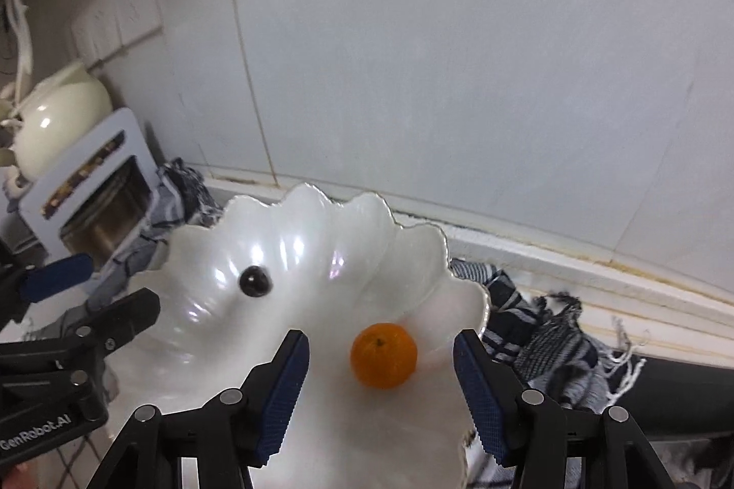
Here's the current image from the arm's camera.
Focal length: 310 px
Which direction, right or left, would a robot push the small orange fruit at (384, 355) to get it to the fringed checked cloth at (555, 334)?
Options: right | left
right

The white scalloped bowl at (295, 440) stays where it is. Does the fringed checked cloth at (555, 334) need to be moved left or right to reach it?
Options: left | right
left

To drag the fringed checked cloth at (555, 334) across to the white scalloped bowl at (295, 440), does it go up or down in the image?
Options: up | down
down

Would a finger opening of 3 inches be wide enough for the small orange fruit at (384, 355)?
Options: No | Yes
Yes

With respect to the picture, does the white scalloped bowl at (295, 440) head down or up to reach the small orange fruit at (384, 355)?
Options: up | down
up

